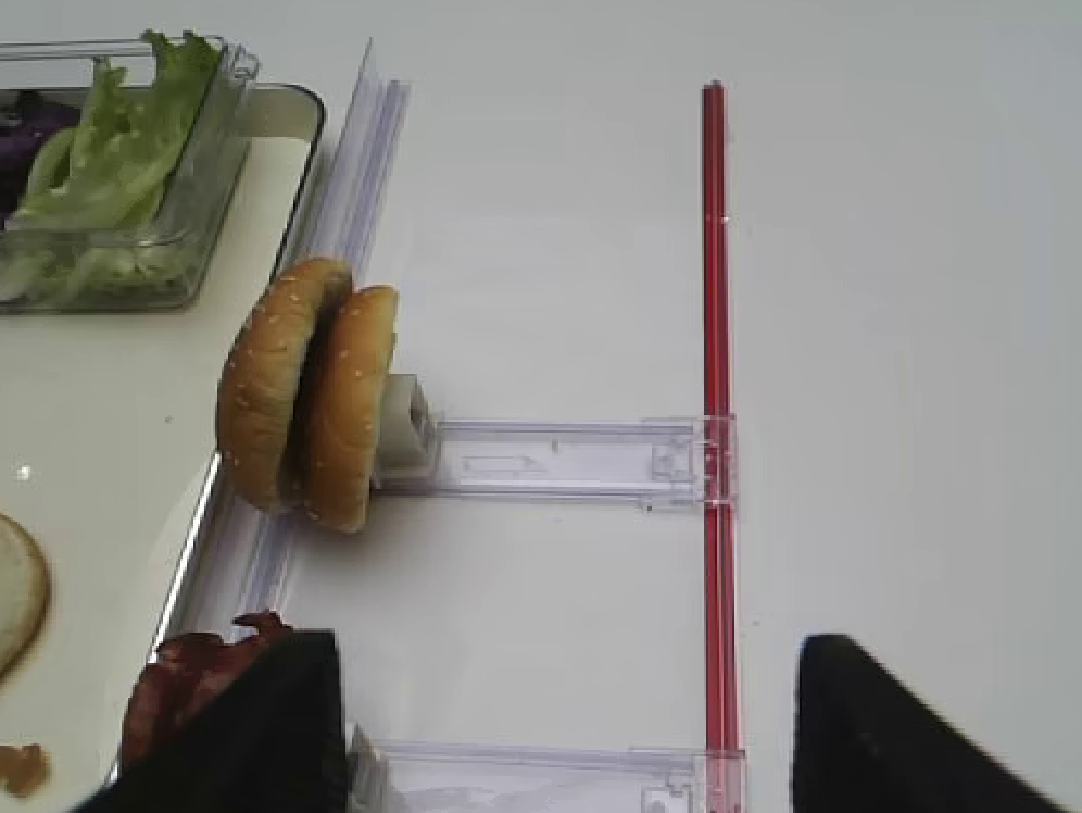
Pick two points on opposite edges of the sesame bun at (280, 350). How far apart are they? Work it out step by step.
Physical size ≈ 8.1 cm
Opposite edges: (243, 497), (304, 262)
Size in the image = √((304 − 243)² + (497 − 262)²) = 243 px
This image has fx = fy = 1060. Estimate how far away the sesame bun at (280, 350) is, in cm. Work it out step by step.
Distance = focal length × physical size / size in the image = 1060 × 8.1 / 243 = 35.3 cm
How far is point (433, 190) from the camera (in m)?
0.506
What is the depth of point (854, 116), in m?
0.517
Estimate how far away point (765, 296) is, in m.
0.452
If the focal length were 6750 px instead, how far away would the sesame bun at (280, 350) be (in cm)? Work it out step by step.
Distance = focal length × physical size / size in the image = 6750 × 8.1 / 243 = 225.0 cm
